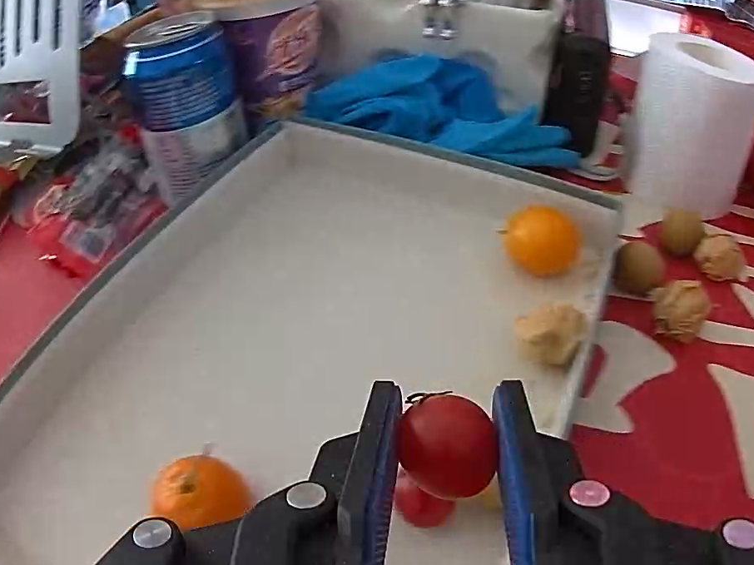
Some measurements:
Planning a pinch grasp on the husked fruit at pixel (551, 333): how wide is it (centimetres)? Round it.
3 cm
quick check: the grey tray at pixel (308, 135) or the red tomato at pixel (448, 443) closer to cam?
The red tomato
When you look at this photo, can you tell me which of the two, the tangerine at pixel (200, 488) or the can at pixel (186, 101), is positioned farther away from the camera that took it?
The can
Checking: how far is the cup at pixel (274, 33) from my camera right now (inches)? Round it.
10 in
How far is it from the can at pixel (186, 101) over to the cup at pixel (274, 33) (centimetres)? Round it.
7 cm
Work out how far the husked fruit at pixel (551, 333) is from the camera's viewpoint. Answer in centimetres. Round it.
20 cm
